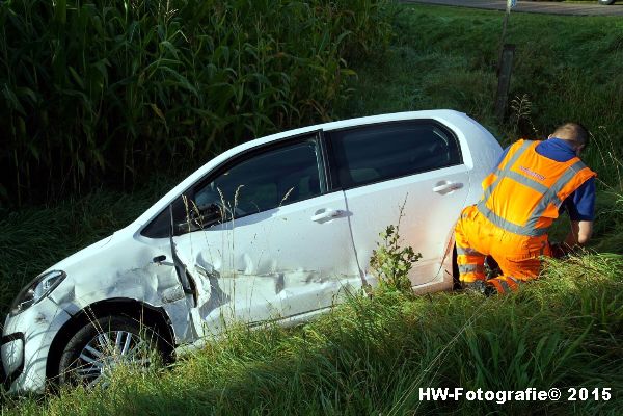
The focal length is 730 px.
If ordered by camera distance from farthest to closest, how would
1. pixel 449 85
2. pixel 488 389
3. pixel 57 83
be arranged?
1. pixel 449 85
2. pixel 57 83
3. pixel 488 389

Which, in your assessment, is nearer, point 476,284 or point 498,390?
point 498,390

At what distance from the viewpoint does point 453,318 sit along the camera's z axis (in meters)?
3.67

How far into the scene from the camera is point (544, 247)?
14.4 ft

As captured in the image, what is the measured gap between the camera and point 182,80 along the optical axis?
694 centimetres

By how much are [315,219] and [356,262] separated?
390 mm

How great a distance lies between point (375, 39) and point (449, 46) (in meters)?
1.64

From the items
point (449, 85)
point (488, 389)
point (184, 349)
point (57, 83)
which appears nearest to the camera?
point (488, 389)

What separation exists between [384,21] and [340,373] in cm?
1019

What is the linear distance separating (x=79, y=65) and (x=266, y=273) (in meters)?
3.32

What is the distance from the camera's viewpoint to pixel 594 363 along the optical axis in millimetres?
3379

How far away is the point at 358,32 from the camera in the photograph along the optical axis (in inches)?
464

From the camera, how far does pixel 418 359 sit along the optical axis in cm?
346

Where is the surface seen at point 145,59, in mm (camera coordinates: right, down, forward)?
(-1625, -1452, 7137)

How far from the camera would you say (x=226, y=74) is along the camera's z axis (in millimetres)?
7684

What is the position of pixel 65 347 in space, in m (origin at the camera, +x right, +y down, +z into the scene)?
(-1.47, 0.84, 4.35)

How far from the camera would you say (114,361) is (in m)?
4.17

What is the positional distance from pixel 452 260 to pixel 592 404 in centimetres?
179

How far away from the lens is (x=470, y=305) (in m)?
3.90

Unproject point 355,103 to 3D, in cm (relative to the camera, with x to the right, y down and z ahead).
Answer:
(61, -143, 999)

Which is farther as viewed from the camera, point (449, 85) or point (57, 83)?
point (449, 85)

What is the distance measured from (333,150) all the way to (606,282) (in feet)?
6.38

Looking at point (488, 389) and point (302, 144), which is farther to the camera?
point (302, 144)
